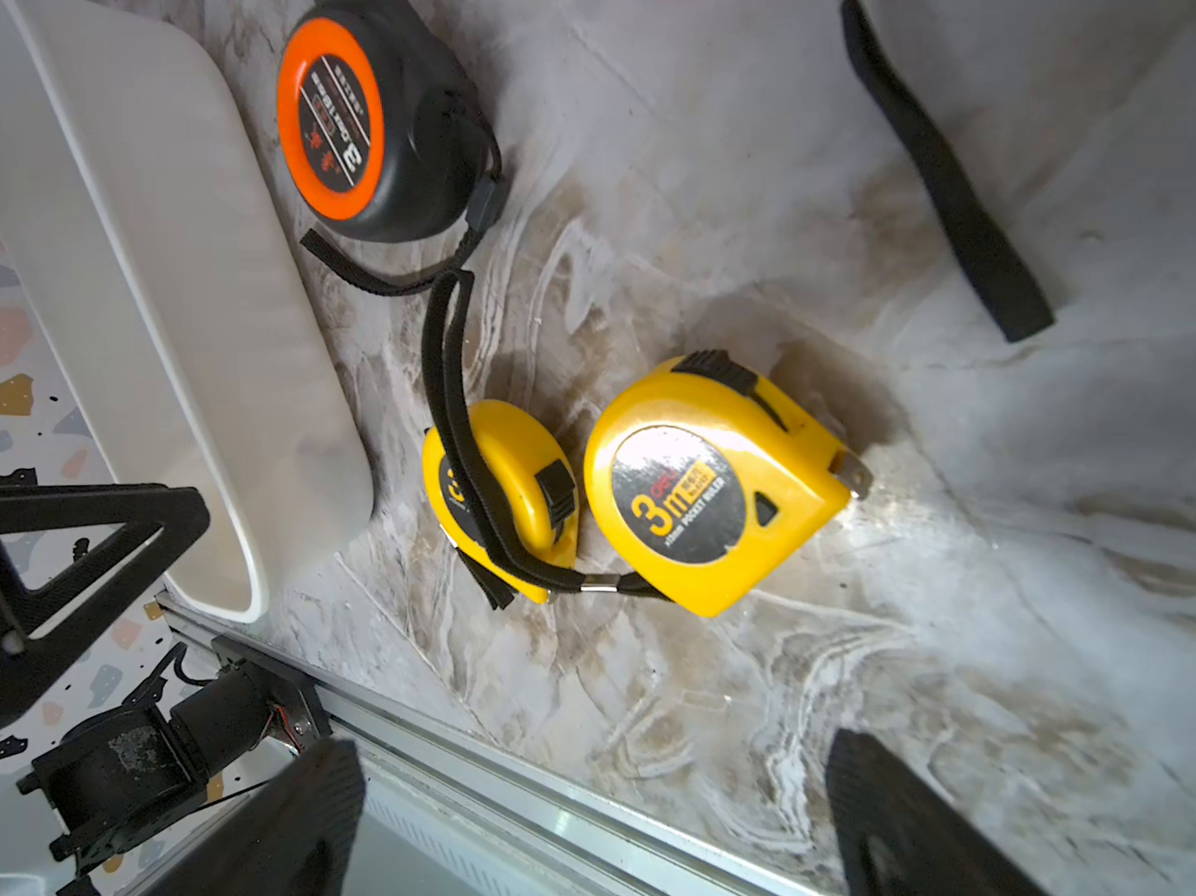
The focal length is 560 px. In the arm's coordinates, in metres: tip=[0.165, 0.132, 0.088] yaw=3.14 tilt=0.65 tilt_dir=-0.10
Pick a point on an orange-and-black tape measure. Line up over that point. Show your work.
Orange-and-black tape measure: pixel (366, 120)
Where the gripper would land: (735, 595)
Error right in the image ≈ -0.103 m
Error up in the image ≈ 0.100 m
Image right, in the arm's axes = (cos(yaw), sin(yaw)) = (cos(3.14), sin(3.14)) = (-1.000, 0.002)
Image up, in the arm's axes = (-sin(yaw), cos(yaw)) = (-0.002, -1.000)
Move = error right * image right + error up * image up = -0.103 * (-1.000, 0.002) + 0.100 * (-0.002, -1.000) = (0.103, -0.100) m
Goal = tip + move = (0.165, 0.132) + (0.103, -0.100) = (0.268, 0.032) m
Distance to move = sqrt(0.103^2 + (-0.100)^2) = 0.144 m
Lined up before the move (within 0.02 m)? 0.144 >= 0.02, so no
